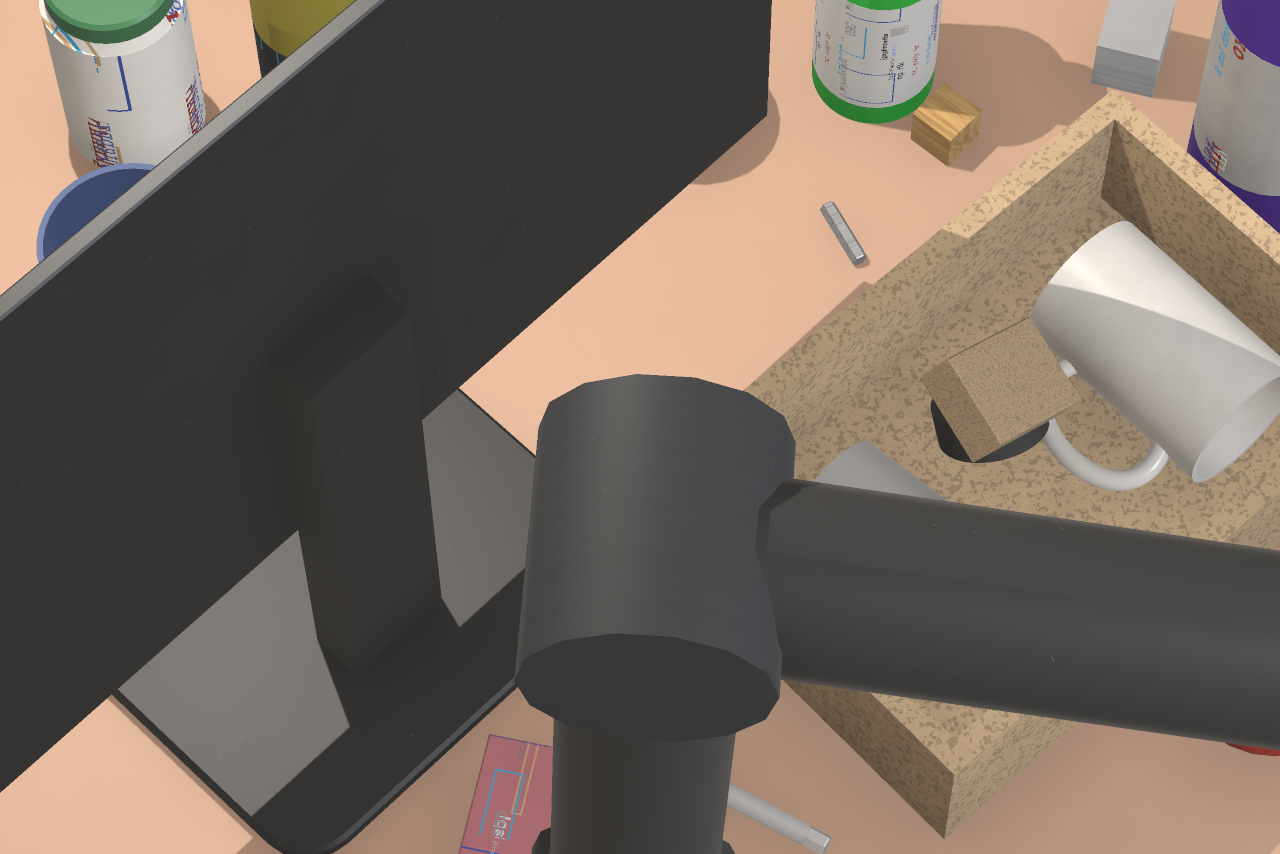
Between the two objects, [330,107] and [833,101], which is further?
[833,101]

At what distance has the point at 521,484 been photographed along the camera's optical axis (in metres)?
1.955

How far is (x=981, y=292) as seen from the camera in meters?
2.006

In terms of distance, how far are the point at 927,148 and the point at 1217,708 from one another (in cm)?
74.6

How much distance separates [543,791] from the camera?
1851 mm

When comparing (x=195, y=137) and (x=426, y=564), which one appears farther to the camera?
(x=426, y=564)

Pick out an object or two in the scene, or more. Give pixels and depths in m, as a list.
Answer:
- block [1133, 45]: 2.036 m

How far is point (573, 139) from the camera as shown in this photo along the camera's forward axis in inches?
69.62

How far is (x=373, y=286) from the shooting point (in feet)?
5.560

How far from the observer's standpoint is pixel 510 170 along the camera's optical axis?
5.710 feet

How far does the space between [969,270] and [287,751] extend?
39.2 centimetres

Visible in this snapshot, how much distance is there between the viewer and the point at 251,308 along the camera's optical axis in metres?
1.640

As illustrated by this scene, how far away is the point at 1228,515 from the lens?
1.874 meters

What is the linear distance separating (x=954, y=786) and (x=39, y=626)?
41.3 centimetres

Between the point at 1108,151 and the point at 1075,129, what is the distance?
0.115 ft

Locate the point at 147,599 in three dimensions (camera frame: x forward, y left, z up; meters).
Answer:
(1.748, 0.205, -0.072)

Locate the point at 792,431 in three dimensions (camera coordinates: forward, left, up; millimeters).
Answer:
(1952, -71, -2)

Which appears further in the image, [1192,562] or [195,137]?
[195,137]
